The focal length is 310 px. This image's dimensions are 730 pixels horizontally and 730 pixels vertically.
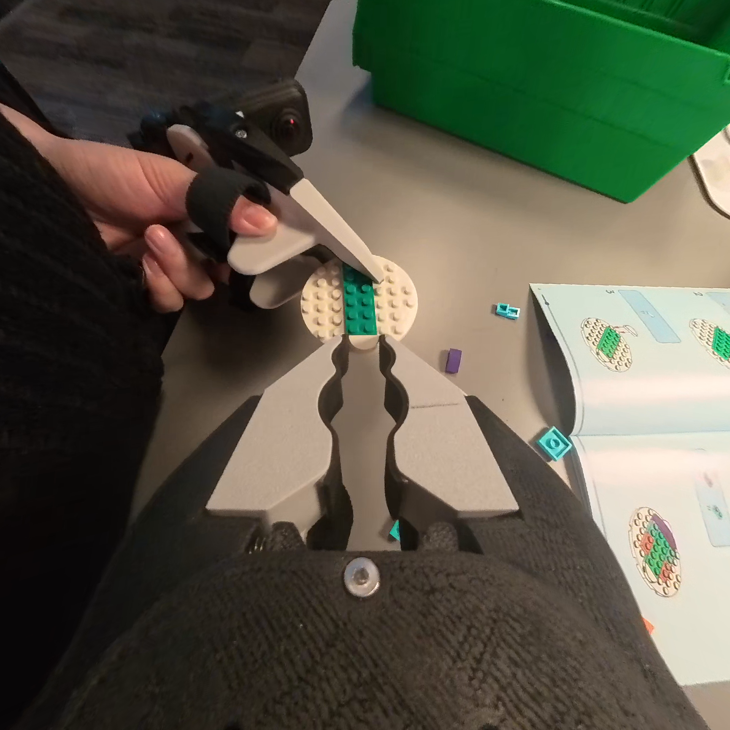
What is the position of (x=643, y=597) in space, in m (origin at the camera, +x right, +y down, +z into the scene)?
(0.155, 0.130, 0.171)

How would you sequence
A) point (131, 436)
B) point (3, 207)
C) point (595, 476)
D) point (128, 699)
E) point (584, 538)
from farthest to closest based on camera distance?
point (595, 476), point (131, 436), point (3, 207), point (584, 538), point (128, 699)

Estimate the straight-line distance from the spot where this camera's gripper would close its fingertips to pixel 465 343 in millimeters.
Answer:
101

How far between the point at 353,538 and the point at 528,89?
346mm

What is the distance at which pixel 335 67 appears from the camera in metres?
0.33

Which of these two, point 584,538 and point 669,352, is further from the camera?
point 669,352

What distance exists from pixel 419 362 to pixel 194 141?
0.573 feet

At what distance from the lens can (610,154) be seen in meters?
0.25

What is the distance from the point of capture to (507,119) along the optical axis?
264mm

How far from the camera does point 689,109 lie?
0.21 meters

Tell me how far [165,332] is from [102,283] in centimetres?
8.2

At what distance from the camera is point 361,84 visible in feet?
1.05

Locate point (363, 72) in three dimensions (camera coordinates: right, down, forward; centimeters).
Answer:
(-0.2, -31.1, 32.6)

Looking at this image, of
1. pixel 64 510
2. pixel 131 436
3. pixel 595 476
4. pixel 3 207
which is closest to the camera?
pixel 3 207

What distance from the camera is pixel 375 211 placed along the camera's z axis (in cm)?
26.1

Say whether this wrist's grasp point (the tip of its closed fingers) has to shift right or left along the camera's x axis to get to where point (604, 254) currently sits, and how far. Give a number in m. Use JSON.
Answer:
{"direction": "right", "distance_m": 0.202}

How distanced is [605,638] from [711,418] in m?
0.24

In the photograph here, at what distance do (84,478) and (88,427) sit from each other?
2.2 centimetres

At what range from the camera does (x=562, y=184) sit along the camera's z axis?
285 millimetres

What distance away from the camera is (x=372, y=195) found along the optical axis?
267 millimetres

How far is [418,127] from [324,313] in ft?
0.84

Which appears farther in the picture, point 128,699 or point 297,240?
point 297,240

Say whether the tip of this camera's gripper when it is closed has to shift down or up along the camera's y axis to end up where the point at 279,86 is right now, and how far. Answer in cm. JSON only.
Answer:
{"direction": "up", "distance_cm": 17.7}

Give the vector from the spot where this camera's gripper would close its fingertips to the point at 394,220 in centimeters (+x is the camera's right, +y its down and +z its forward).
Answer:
(2.6, -10.8, 10.5)

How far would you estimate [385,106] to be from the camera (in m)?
0.30

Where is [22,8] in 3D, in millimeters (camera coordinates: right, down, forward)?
(-1739, -1808, 1554)

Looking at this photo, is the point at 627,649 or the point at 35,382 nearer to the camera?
the point at 627,649
